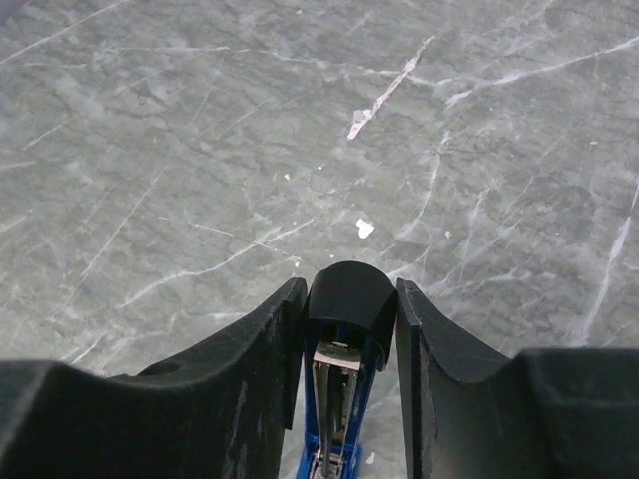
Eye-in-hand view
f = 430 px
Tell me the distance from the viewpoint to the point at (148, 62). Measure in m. 0.334 meters
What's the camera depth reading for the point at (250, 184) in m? 0.297 meters
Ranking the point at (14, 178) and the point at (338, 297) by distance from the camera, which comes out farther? the point at (14, 178)
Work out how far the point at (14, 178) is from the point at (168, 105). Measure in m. 0.114 meters
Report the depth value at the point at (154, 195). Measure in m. 0.303 meters
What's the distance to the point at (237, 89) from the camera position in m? 0.319 meters
